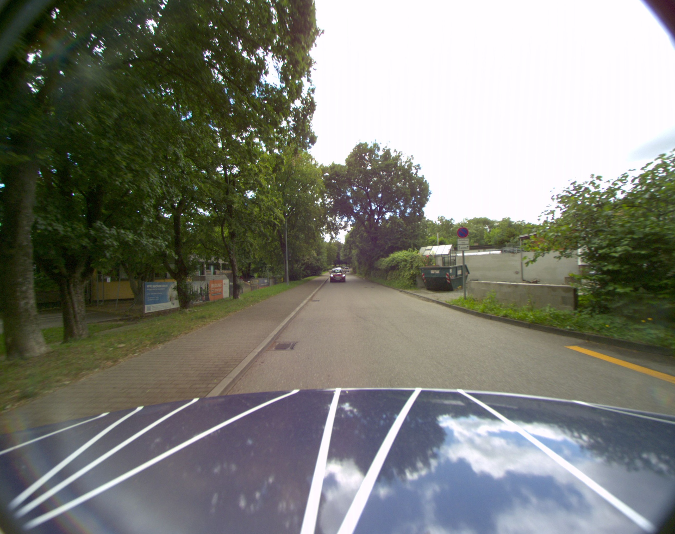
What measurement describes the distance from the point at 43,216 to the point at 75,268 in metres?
1.26

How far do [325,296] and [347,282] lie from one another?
43.8ft

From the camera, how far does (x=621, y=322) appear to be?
4882mm

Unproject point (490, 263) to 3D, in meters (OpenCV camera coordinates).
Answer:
(10.56, -0.41, 16.50)

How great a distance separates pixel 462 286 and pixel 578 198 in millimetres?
8949

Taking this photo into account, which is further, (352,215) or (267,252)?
(352,215)

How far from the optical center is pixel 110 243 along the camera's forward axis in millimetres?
4854

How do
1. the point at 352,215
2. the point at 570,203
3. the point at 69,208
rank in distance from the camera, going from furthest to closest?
1. the point at 352,215
2. the point at 570,203
3. the point at 69,208

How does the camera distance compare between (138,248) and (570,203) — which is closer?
(138,248)

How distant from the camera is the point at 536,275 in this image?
14.8 meters

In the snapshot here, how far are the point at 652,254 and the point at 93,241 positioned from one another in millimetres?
10592

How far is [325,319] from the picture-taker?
7.87 meters

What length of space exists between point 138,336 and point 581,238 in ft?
34.7

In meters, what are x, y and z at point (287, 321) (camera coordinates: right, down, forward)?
(-1.57, 1.59, 7.30)

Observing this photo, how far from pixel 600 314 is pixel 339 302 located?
340 inches

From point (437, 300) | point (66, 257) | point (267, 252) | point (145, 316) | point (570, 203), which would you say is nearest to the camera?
point (66, 257)

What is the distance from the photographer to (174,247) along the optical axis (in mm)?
9593

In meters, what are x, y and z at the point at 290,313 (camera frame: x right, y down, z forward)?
(-1.76, 1.59, 8.58)

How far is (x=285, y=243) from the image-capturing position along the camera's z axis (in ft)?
72.6

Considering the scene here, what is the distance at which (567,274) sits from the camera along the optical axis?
45.5 feet

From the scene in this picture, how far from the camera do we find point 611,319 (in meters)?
5.02

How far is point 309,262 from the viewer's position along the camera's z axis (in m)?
43.6

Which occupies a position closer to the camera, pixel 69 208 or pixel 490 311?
pixel 69 208
